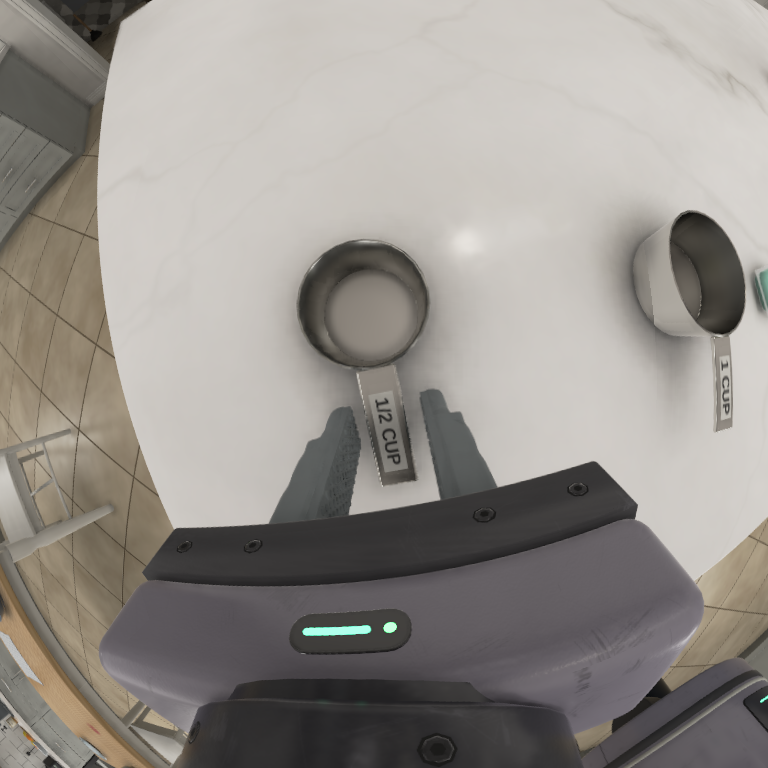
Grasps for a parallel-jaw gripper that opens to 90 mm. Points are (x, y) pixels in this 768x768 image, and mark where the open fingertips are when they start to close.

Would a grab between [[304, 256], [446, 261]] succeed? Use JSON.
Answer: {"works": false, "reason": "slips"}

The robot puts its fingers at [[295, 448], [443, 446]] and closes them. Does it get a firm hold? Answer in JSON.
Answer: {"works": false, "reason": "off_balance"}

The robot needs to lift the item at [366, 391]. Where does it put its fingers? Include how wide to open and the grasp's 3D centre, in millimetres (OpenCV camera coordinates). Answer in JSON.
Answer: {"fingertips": [[311, 361], [444, 332]], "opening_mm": 80, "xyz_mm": [-4, -22, 199]}

